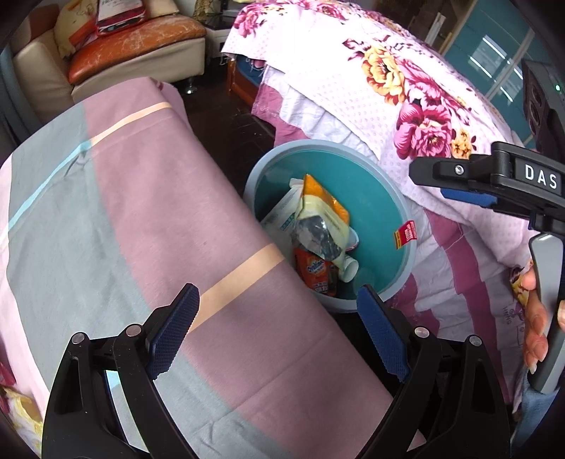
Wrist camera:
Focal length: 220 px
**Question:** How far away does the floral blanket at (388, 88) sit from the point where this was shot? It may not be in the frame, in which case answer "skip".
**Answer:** I'd say 26.8cm.

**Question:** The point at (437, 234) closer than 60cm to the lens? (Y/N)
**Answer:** Y.

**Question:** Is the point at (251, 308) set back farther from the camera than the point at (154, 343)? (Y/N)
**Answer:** Y.

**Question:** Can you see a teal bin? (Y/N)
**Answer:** Y.

